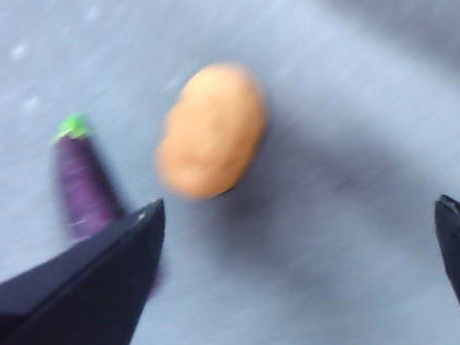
- end effector lateral offset to the potato (cm): 5.5 to the left
- the eggplant lateral position vs fingertips (cm): 14.3 to the left
- jaw tips to the eggplant forward along the gripper's axis (cm): 16.7
- remaining stroke from the jaw tips to the potato (cm): 16.9
